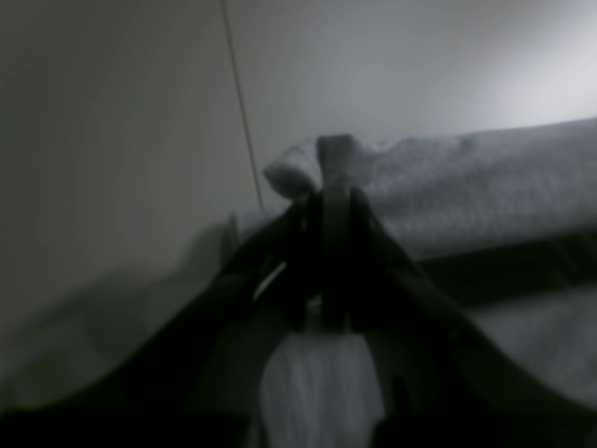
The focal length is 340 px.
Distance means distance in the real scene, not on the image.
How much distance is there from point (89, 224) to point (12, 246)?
0.029 m

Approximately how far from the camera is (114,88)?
162 mm

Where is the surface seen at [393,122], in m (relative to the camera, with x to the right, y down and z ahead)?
(0.050, -0.054, 0.175)

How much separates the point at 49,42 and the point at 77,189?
0.232ft

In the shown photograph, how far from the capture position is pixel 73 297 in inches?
5.70

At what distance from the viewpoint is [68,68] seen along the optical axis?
0.529ft

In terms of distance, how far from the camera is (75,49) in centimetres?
16.3

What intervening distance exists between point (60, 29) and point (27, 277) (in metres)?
0.112

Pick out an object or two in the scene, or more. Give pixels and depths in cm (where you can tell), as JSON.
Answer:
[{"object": "pale white tabletop", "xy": [109, 124], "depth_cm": 15.8}, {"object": "large heather-grey cotton T-shirt", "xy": [521, 180]}]

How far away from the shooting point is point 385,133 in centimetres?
17.3

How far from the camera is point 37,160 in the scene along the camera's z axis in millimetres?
152

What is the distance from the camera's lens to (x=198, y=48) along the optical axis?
0.170 metres

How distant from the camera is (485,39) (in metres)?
0.192

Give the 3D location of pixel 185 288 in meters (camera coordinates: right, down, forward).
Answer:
(-0.048, 0.028, 0.150)

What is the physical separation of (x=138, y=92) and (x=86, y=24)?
4.2 cm
